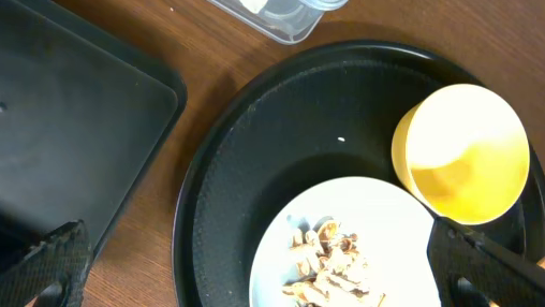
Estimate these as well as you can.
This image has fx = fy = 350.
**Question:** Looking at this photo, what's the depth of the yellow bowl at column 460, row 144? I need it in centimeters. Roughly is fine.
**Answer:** About 34 cm.

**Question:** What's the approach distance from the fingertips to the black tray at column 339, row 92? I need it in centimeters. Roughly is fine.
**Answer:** 24 cm along the approach axis.

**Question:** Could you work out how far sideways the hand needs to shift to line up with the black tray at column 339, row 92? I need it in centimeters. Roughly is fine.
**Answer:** Maybe 7 cm right.

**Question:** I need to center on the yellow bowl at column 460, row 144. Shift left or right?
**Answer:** Right!

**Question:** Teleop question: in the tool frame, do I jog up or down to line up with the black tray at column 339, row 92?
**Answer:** Move the gripper down.

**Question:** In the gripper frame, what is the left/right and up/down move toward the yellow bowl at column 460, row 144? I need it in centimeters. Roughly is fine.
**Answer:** You'd move 20 cm right and 11 cm down.

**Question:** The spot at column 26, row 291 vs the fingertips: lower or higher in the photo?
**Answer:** The spot at column 26, row 291 is lower in the photo.

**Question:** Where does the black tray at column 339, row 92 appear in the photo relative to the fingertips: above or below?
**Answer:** The black tray at column 339, row 92 appears above the fingertips in the photo.

